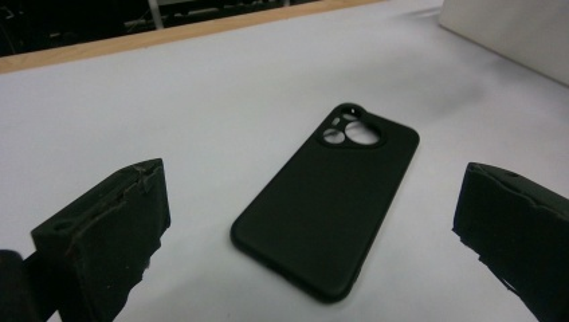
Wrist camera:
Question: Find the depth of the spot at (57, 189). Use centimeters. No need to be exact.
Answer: 20 cm

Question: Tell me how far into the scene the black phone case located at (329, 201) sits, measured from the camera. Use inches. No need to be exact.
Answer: 7 in

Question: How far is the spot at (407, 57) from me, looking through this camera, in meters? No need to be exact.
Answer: 0.35 m

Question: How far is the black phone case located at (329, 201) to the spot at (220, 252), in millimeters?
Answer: 75 mm

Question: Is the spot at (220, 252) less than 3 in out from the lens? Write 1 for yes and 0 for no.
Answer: 0

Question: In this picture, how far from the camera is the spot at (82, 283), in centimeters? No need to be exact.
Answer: 6 cm

